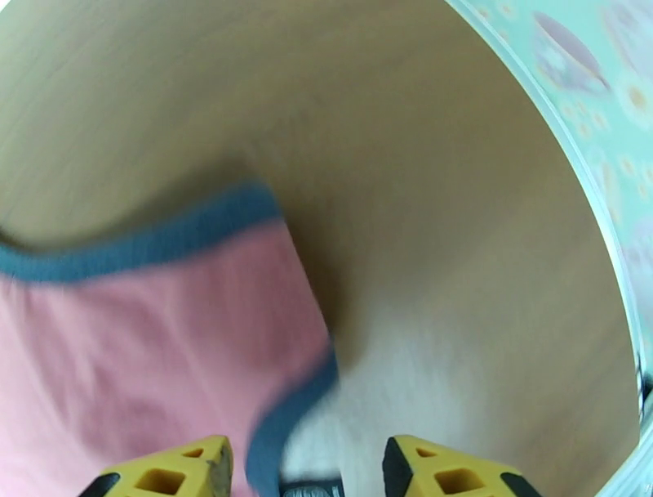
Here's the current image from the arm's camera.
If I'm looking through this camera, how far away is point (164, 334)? 5.5 inches.
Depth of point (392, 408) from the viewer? 5.7 inches.
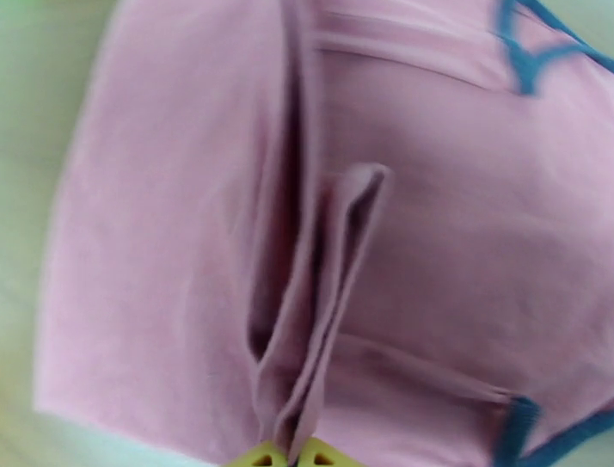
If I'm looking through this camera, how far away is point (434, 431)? 5.8 inches.
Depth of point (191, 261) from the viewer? 6.3 inches.
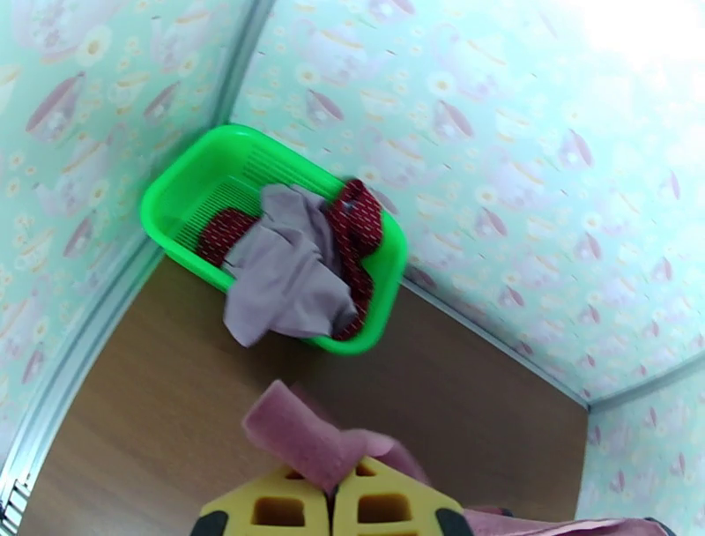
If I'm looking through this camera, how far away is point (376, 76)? 17.6 inches.
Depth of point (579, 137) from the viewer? 15.6 inches.
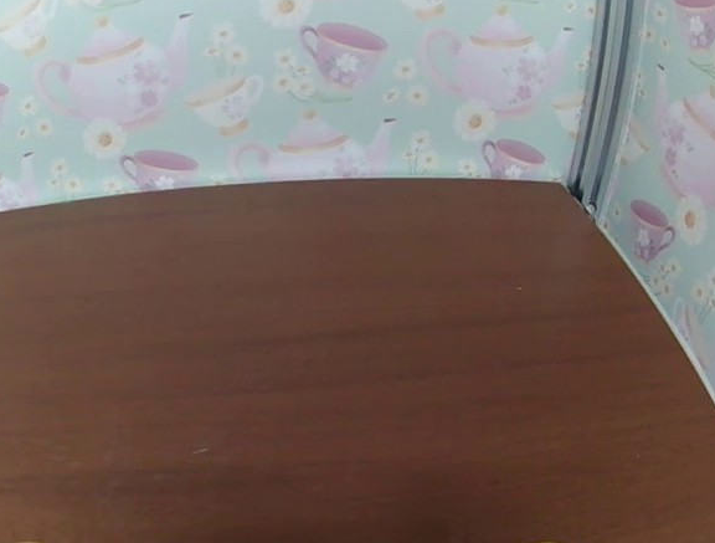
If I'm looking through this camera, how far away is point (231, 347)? 10.4 inches.
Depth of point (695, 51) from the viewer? 12.2 inches.
